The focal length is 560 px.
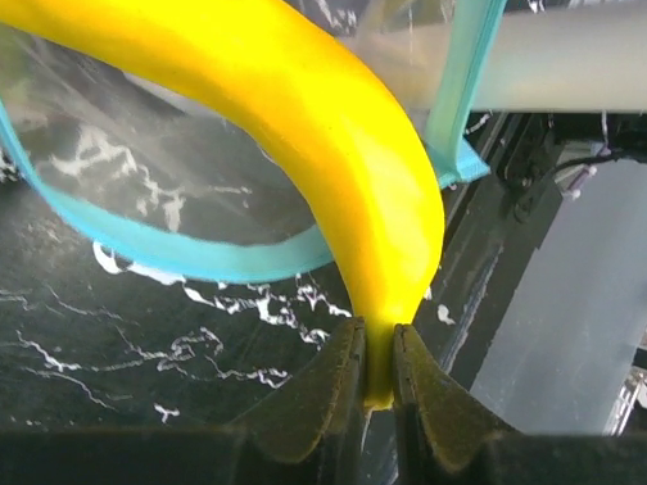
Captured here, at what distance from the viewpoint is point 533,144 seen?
494mm

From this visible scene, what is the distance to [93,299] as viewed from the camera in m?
0.288

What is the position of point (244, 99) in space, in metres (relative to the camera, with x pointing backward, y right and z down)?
(-0.139, -0.019, -0.035)

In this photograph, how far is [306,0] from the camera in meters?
0.333

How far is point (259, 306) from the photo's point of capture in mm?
351

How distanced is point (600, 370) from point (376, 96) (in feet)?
2.321

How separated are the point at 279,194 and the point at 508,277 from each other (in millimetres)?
280

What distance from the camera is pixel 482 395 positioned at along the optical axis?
0.531 meters

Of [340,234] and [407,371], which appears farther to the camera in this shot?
[340,234]

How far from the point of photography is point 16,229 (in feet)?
0.859

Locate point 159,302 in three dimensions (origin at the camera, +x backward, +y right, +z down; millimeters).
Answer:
(-310, -87, 33)

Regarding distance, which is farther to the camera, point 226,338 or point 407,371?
point 226,338

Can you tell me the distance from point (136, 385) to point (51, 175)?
11.8cm

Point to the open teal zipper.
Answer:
(185, 258)

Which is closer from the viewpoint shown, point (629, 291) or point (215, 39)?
point (215, 39)

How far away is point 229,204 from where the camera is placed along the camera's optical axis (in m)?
0.324

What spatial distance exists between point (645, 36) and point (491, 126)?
0.357m

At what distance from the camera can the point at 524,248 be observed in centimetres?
52.9
